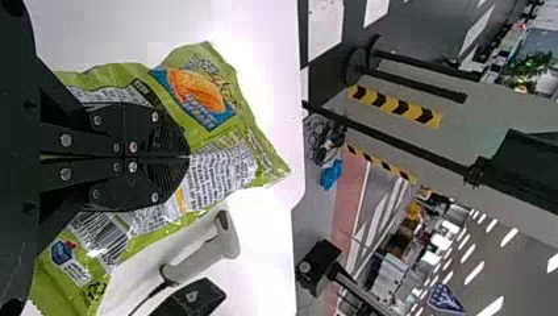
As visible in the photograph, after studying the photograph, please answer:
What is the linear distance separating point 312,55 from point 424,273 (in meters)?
11.111

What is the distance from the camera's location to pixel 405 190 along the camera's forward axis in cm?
810.9

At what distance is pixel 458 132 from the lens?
6.782 ft

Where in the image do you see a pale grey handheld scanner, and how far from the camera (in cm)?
(204, 253), 52.2 cm

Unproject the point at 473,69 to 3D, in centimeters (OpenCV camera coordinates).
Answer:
(333.3, -150.6, 486.0)

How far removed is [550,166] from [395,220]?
8914 millimetres

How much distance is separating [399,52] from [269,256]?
2.974 metres

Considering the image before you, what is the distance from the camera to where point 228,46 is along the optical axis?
0.423 metres

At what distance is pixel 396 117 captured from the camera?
2.343 meters

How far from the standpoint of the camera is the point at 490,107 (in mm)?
2209

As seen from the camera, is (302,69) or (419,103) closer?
(302,69)

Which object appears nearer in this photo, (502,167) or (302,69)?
(502,167)

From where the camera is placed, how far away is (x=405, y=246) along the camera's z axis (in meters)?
10.552

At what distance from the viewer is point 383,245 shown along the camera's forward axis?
10.076m

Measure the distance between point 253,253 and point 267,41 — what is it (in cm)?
57.0

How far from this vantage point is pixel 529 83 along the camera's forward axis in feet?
27.362

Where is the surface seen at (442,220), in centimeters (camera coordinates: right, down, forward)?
(635.4, 248.5, 1100.9)

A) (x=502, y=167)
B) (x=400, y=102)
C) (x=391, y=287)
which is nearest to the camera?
(x=502, y=167)
